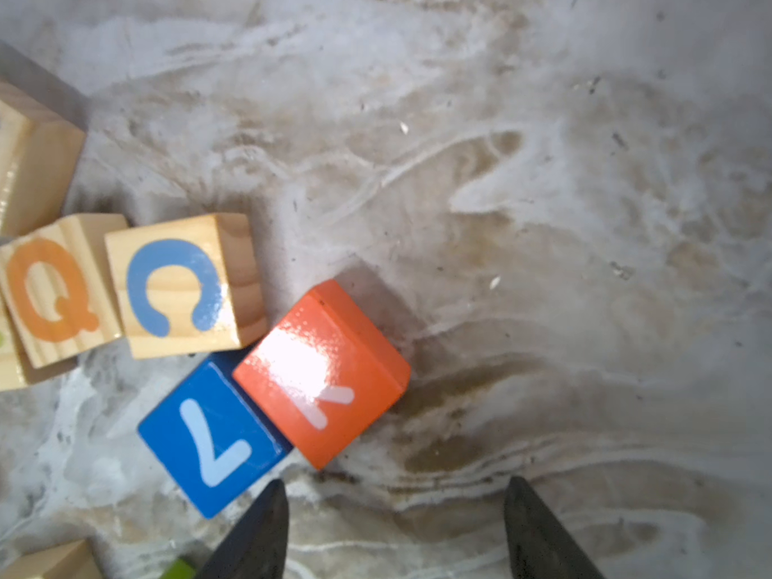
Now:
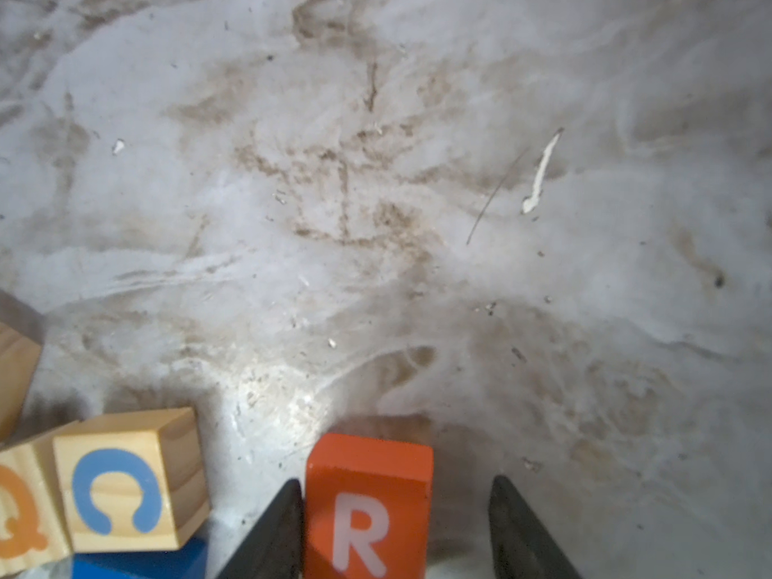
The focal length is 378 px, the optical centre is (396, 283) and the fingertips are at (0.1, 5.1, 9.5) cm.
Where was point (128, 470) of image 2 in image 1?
[185, 263]
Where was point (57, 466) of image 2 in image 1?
[110, 263]
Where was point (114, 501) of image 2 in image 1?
[171, 298]
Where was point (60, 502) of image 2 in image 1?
[114, 298]
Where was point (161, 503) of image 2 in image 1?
[221, 296]
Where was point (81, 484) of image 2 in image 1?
[136, 282]
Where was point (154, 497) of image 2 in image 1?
[213, 290]
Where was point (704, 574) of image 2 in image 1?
out of view
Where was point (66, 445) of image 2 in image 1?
[118, 241]
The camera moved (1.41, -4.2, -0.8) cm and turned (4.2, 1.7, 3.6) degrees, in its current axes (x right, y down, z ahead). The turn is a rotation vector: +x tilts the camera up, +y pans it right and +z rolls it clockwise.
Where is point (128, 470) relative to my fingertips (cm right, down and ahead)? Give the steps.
Same point in image 1: (185, 263)
Lens distortion: small
Without the rotation = (185, 263) rotated by (-4.2, -1.7, -3.6) degrees = (170, 304)
Shift in y = 304 - 470 = -166 px
Pixels from centre = 304 - 283 = 21 px
Depth = (focal length · move down - pixels from centre · move ahead) / shift = (378 · (-4.2) - 21 · (-0.8)) / (-166) = (-1587.6 - (-16.8)) / (-166) = -1570.8 / (-166) = 9.5 cm
Right of the camera ≈ -6.7 cm
Down from the camera ≈ 4.4 cm
From the fingertips = (right, down, depth) - fingertips = (-6.7, 4.4, 9.5) - (0.1, 5.1, 9.5) = (-6.8, -0.7, 0.0) cm
If I closed now, would that point be between the fingertips? no
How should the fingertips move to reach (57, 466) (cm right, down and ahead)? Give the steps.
Same point in image 1: (110, 263)
Lens distortion: small
Without the rotation = (110, 263) rotated by (-4.2, -1.7, -3.6) degrees = (92, 309)
Shift in y = 309 - 466 = -157 px
Pixels from centre = 309 - 283 = 26 px
Depth = (focal length · move down - pixels from centre · move ahead) / shift = (378 · (-4.2) - 26 · (-0.8)) / (-157) = (-1587.6 - (-20.8)) / (-157) = -1566.8 / (-157) = 10.0 cm
Right of the camera ≈ -9.0 cm
Down from the camera ≈ 4.5 cm
From the fingertips = (right, down, depth) - fingertips = (-9.0, 4.5, 10.0) - (0.1, 5.1, 9.5) = (-9.1, -0.6, 0.5) cm
If I closed now, would that point be between the fingertips? no
